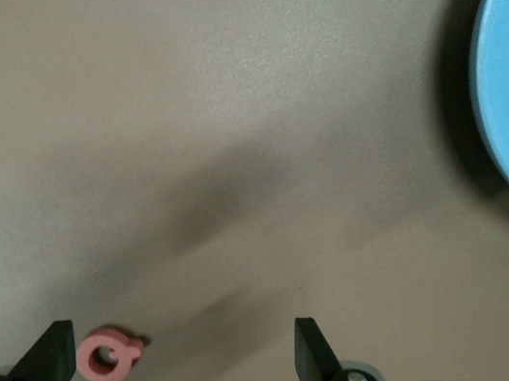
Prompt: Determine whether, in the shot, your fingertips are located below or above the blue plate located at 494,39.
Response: below

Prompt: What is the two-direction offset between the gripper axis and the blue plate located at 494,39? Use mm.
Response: right: 157 mm, then up: 132 mm

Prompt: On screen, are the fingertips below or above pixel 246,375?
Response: above

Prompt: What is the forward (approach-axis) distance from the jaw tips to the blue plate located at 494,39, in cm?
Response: about 4.0 cm

